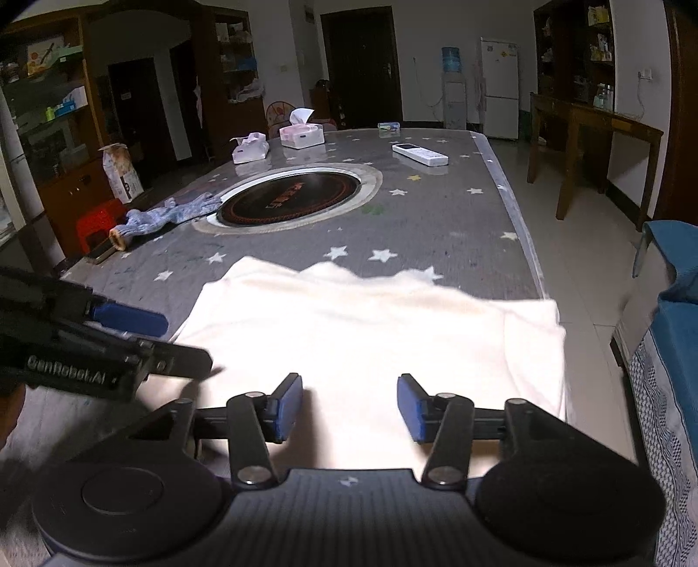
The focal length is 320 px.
<question>how far away is pixel (x=617, y=243) from the camera in this shot</question>
<answer>Approx. 151 centimeters.</answer>
<question>how far away is pixel (x=370, y=85) from the camera in this shot</question>
<answer>Approx. 404 centimeters.</answer>
<question>how far away is pixel (x=518, y=182) from the camera in this shot</question>
<answer>Approx. 233 centimeters.</answer>
<question>how far away is pixel (x=562, y=315) from the camera in this shot</question>
<answer>Approx. 113 centimeters.</answer>
<question>how far away is pixel (x=445, y=280) from the camera in this shot</question>
<answer>Approx. 27 centimeters.</answer>
<question>how far away is pixel (x=510, y=493) from the camera in this shot</question>
<answer>Approx. 5 centimeters.</answer>
<question>distance from camera to pixel (x=469, y=100)?</question>
<answer>Approx. 376 centimeters.</answer>
<question>What is the Euclidean distance between pixel (x=370, y=85) and pixel (x=562, y=315)?</question>
<answer>Approx. 441 centimeters.</answer>
